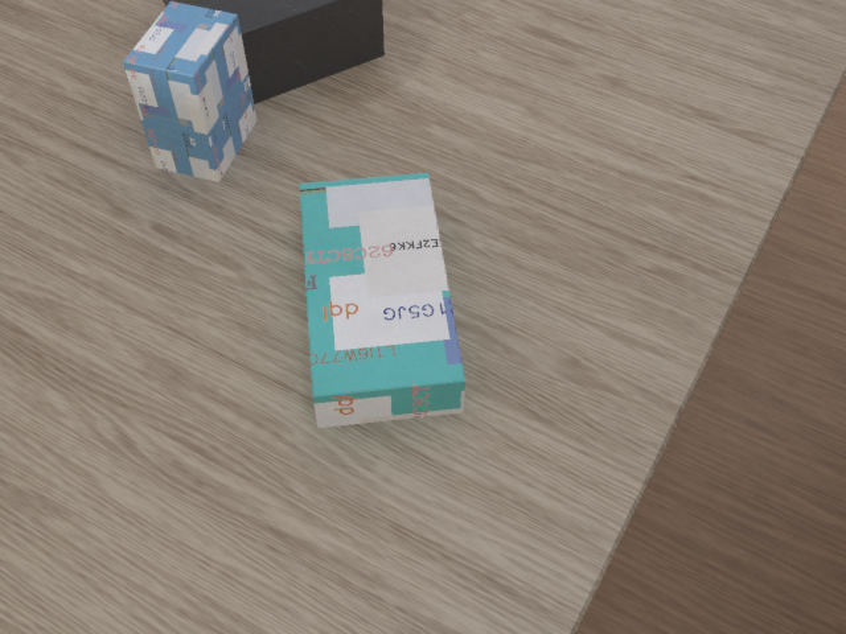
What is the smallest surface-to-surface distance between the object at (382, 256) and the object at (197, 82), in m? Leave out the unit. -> 0.07
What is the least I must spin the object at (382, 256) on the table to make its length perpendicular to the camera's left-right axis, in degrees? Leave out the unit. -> 7
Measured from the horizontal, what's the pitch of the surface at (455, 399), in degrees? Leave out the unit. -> 90
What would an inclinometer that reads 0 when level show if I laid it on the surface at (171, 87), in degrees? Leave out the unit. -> 90
